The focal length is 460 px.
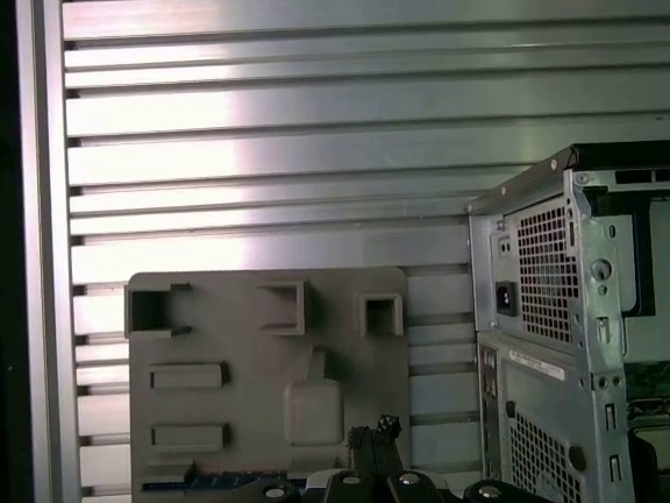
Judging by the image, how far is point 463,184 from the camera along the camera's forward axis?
0.38m

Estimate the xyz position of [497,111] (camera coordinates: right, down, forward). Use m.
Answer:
(0.134, -0.116, 0.379)

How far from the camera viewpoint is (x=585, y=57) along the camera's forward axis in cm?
38.3

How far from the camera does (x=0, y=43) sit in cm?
121.7

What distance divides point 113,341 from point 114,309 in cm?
2.6

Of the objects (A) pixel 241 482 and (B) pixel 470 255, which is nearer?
(A) pixel 241 482

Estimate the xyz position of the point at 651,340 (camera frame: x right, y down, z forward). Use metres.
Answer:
(0.149, 0.042, 0.210)

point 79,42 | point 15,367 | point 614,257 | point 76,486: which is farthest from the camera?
point 15,367

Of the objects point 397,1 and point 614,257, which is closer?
point 614,257

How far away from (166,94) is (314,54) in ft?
0.41

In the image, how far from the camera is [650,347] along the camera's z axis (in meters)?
0.21

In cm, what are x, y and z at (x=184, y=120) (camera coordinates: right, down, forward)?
(-12.2, -10.6, 37.8)

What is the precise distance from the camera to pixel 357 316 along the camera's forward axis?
13.35 inches

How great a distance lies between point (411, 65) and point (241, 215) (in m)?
0.19

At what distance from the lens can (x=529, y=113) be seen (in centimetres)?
37.9

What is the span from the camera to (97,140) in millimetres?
378

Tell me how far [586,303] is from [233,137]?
11.30 inches

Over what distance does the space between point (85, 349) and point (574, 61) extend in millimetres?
465

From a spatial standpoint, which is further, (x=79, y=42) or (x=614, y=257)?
(x=79, y=42)

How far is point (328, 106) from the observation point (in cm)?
37.8

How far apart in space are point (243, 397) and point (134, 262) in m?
0.14

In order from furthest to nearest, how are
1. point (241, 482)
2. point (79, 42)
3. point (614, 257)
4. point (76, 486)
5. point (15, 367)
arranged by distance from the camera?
point (15, 367) > point (79, 42) > point (76, 486) > point (241, 482) > point (614, 257)

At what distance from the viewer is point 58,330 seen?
366 mm
